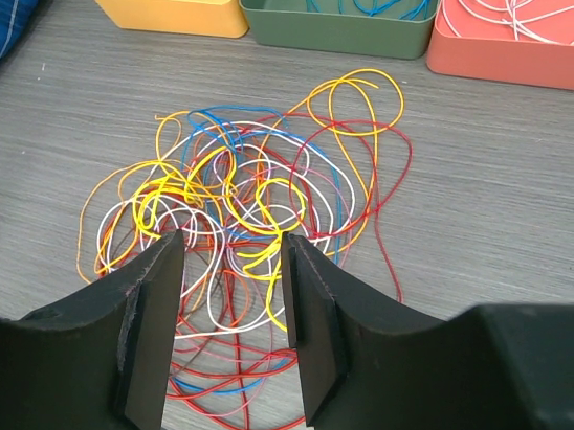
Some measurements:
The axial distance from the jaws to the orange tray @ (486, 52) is 23 centimetres.
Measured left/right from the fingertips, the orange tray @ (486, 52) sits 21 centimetres to the right.
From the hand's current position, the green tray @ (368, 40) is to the right.
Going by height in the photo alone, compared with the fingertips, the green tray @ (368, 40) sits higher.
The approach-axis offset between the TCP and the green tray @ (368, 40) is 28 centimetres.
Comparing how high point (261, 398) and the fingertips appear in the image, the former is lower.
